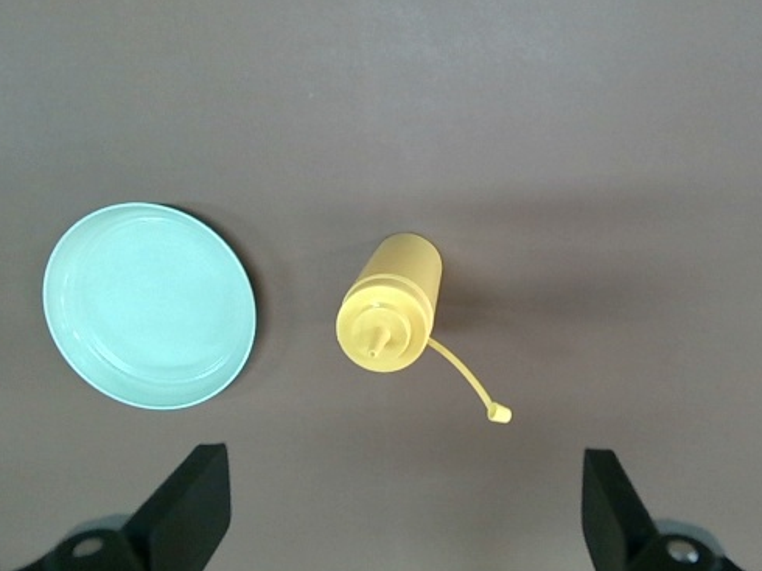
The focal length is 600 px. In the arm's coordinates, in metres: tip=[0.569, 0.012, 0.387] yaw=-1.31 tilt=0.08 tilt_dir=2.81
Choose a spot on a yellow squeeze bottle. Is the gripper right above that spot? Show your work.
Yellow squeeze bottle: at (391, 305)
Going straight down, the gripper lands at: (455, 228)
Error right in the picture: about -0.037 m
Error up in the picture: about -0.023 m
Picture right, in the arm's axes = (cos(yaw), sin(yaw)) = (cos(-1.31), sin(-1.31)) = (0.258, -0.966)
Picture up, in the arm's axes = (-sin(yaw), cos(yaw)) = (0.966, 0.258)
Move = error right * picture right + error up * picture up = -0.037 * (0.258, -0.966) + (-0.023) * (0.966, 0.258) = (-0.032, 0.030) m
New position = tip + move = (0.569, 0.012) + (-0.032, 0.030) = (0.537, 0.042) m
Length of the move = sqrt((-0.032)^2 + 0.030^2) = 0.044 m
Lined up (within 0.02 m)? 0.044 >= 0.02, so no
